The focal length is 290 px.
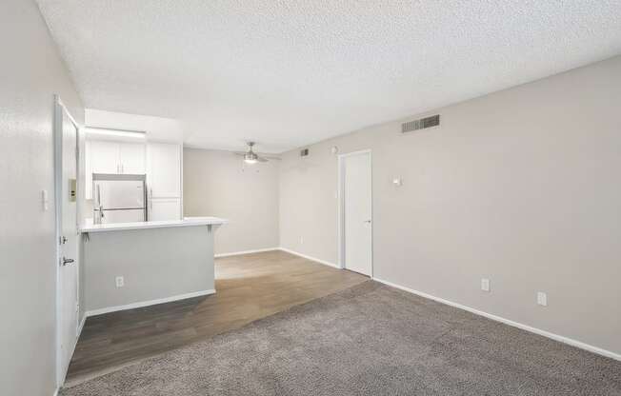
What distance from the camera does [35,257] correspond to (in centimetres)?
161

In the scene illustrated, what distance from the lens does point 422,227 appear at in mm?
4027

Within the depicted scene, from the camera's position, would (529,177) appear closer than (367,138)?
Yes

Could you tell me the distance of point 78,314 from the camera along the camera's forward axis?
297cm

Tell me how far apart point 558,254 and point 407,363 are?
1.81 m

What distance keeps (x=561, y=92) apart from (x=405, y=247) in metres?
2.50

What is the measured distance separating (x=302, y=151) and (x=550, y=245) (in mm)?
4797

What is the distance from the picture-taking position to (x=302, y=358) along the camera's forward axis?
8.21 ft

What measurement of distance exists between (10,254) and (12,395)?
0.63m

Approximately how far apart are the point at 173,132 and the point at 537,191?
16.9 feet

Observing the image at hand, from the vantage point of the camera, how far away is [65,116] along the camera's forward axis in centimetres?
225

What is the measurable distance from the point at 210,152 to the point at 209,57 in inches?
180

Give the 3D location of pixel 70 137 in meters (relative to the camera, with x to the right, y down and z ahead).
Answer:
(-2.06, -0.52, 2.51)

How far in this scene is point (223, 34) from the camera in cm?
207

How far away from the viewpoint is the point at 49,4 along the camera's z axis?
1.72 meters

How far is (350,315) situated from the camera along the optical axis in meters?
3.40

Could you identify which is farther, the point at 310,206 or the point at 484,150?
the point at 310,206

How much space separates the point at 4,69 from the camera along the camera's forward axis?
1196mm

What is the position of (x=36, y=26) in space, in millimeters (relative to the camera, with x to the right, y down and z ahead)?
(-1580, -992, 1682)

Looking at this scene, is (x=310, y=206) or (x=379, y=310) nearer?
(x=379, y=310)

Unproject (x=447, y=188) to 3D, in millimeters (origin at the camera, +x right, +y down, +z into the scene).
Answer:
(1745, -128, 3721)

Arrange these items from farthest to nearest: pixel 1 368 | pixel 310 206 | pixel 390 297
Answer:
pixel 310 206 > pixel 390 297 > pixel 1 368

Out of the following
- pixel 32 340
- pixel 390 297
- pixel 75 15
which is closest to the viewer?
pixel 32 340
